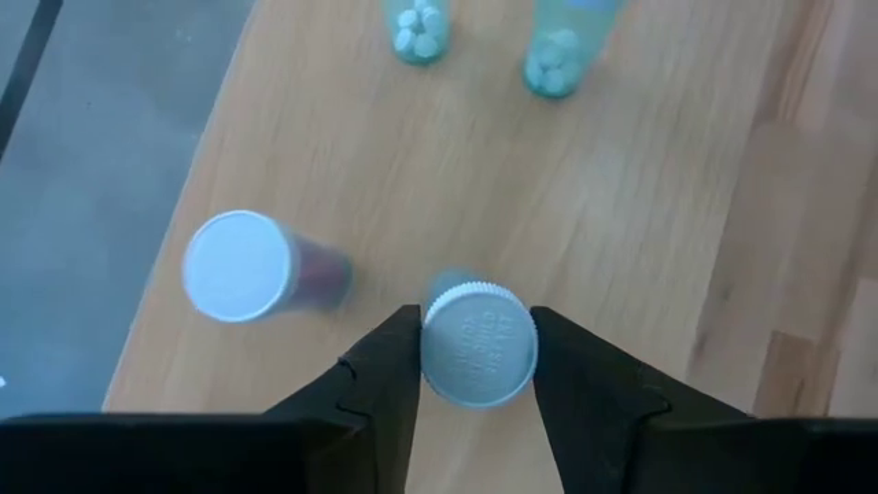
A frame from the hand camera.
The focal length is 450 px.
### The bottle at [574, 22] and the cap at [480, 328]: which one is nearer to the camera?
the cap

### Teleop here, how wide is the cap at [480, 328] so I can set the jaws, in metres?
0.024 m

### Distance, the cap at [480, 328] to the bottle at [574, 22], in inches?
3.8 in

